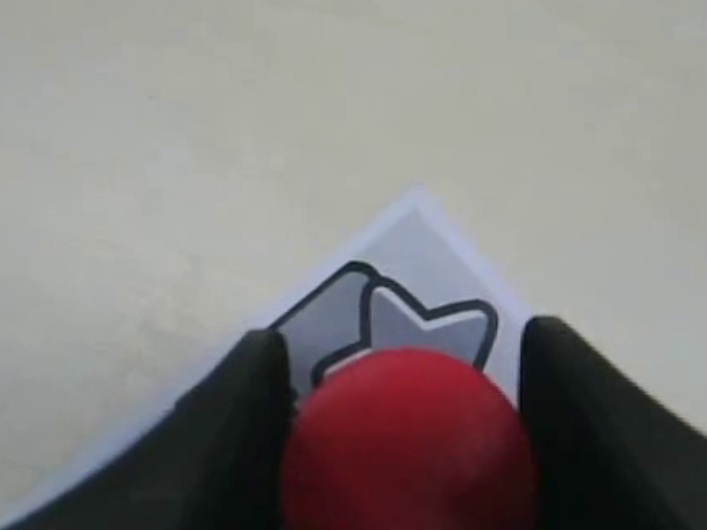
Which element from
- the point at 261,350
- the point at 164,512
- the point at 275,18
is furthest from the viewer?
the point at 275,18

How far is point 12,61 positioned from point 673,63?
14.8cm

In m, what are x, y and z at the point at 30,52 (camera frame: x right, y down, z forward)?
(-0.073, -0.048, 0.183)

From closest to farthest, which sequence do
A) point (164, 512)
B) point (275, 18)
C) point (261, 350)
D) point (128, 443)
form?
1. point (164, 512)
2. point (261, 350)
3. point (128, 443)
4. point (275, 18)

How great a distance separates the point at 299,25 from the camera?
18.3 cm

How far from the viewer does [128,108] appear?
0.588ft

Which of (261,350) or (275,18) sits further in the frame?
(275,18)

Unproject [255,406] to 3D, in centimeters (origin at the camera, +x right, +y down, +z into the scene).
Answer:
(-1.1, 1.6, 9.5)

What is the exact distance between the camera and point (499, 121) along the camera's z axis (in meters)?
0.177

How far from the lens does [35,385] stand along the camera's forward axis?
167 mm

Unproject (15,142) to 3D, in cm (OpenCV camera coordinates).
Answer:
(-7.3, -2.7, 17.8)

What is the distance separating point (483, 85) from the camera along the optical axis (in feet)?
0.588

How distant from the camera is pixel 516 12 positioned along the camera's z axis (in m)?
0.183

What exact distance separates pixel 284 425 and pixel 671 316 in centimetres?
9.2

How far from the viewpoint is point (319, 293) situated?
0.169 m

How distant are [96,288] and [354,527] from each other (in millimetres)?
89

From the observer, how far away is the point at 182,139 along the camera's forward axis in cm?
17.7

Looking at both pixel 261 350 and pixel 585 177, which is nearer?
pixel 261 350

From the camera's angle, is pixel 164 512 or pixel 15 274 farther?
pixel 15 274

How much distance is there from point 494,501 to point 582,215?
84 mm

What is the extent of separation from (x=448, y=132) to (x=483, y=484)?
91 millimetres

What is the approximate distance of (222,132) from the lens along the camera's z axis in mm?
178

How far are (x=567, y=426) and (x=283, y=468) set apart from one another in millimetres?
38
